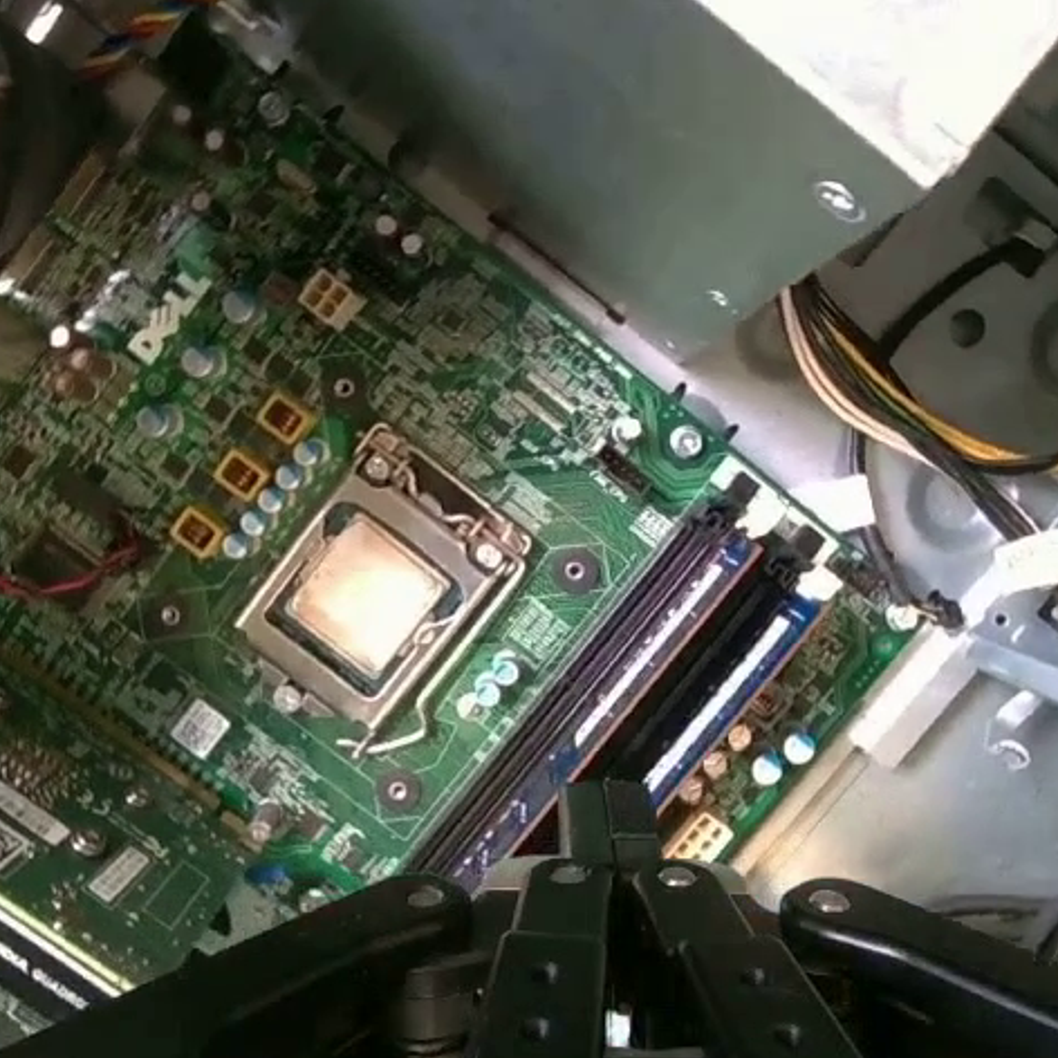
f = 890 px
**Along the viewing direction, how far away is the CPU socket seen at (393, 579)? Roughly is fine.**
22 centimeters.

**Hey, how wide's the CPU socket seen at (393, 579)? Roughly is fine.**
5 centimeters.

